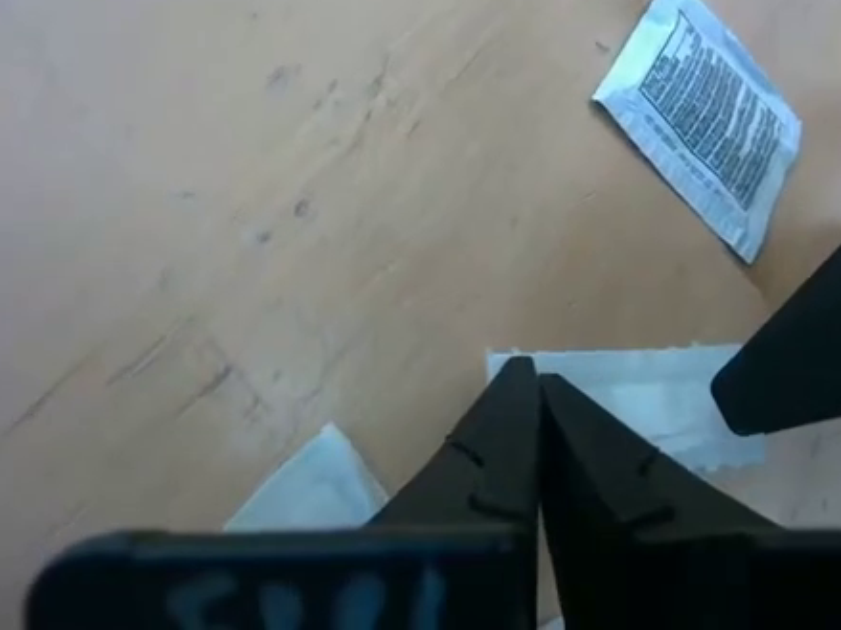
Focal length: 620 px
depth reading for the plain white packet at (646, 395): 12.6 cm
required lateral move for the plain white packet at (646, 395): Right
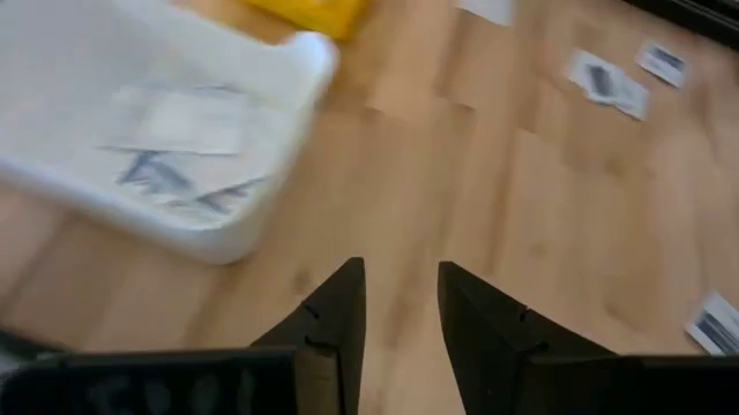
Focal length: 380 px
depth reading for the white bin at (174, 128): 25.0 cm
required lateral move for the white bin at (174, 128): Left
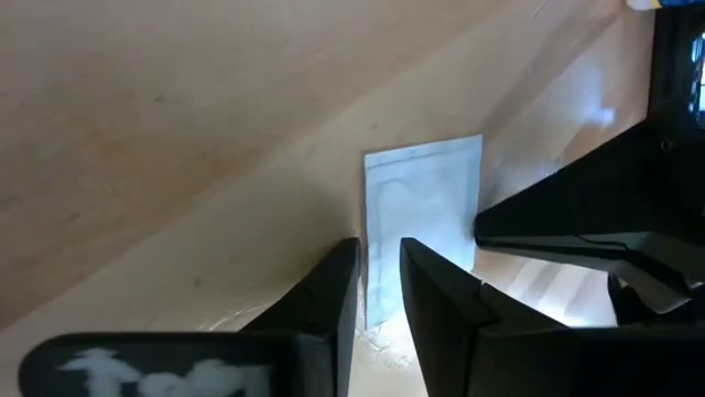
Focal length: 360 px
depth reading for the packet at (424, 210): 12.6 cm
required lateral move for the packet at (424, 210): Right
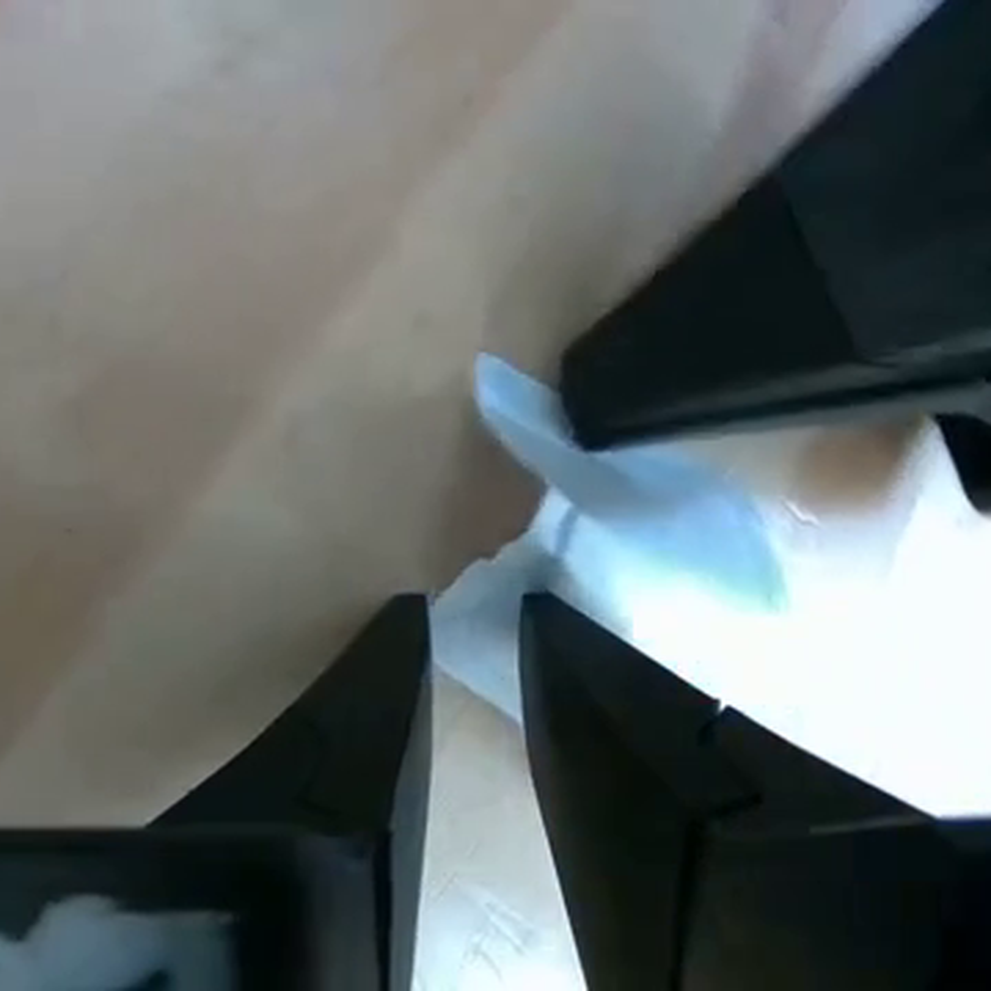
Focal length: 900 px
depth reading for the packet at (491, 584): 11.7 cm
